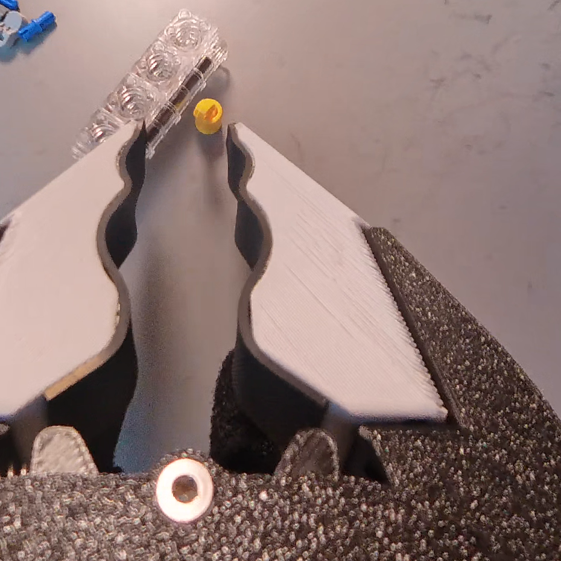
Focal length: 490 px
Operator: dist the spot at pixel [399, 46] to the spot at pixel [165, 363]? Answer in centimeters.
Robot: 14.4cm.
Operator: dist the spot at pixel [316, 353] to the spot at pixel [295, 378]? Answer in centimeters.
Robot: 0.6cm.
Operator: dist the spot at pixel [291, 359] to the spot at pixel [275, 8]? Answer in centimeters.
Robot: 15.7cm.
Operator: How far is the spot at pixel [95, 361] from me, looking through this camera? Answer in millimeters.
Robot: 70mm.
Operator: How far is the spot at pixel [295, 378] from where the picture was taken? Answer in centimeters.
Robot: 7.3cm.
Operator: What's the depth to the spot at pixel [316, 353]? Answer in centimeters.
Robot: 7.7cm.
